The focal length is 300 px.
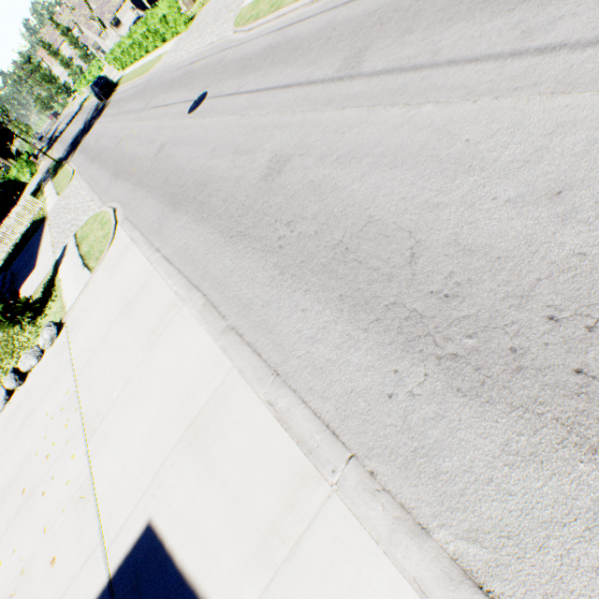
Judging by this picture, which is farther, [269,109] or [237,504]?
[269,109]

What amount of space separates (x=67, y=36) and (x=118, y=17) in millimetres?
44603

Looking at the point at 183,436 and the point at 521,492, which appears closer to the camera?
the point at 521,492

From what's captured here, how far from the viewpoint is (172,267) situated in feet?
22.2

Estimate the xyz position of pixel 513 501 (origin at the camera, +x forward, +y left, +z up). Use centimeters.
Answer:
(217, -155, -146)

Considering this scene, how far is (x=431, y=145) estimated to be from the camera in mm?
4031

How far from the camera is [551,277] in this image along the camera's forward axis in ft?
8.61

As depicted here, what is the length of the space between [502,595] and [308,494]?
1607 mm

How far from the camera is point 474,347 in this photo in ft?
8.96

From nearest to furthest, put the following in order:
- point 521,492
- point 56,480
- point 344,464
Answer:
point 521,492
point 344,464
point 56,480

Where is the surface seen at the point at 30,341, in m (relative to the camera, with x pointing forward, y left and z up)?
(10.48, 9.41, -1.46)

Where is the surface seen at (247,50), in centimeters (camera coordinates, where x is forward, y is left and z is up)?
(1080, 187, 899)

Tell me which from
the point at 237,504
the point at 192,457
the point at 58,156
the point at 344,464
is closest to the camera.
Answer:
the point at 344,464

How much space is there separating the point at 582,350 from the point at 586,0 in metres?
4.46

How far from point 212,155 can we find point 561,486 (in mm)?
9145

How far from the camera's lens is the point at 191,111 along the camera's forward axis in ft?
37.5

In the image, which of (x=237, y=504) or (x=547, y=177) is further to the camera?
(x=237, y=504)

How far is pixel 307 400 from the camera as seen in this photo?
3451mm

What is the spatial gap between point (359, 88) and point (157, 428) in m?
6.89

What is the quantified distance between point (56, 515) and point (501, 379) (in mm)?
7272

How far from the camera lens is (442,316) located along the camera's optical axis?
300cm

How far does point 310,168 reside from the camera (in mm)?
5410

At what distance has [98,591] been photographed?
4.00m
